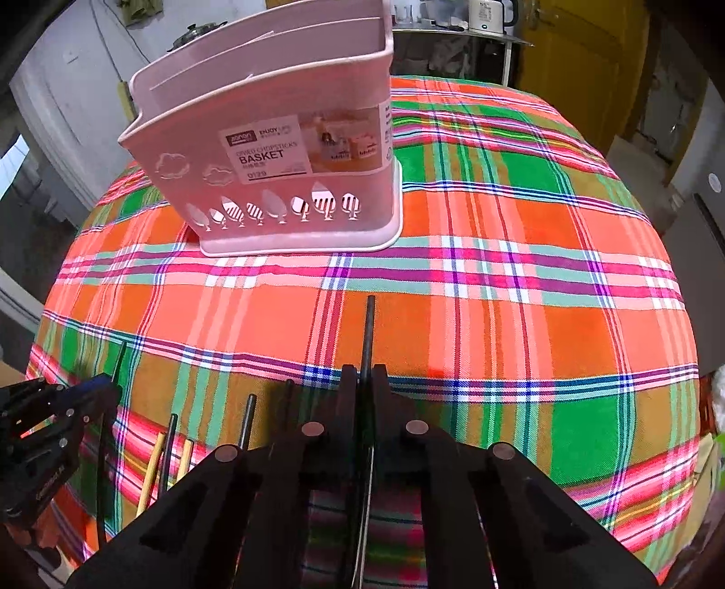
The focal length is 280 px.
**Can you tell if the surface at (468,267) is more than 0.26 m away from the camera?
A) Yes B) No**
B)

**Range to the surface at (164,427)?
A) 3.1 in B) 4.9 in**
B)

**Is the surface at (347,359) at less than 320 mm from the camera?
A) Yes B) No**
A)

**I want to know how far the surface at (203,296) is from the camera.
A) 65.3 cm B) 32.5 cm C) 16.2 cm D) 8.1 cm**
C)

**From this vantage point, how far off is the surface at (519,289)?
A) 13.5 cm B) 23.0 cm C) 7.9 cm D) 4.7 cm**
A)

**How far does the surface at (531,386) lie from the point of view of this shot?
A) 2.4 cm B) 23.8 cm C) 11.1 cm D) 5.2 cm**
C)

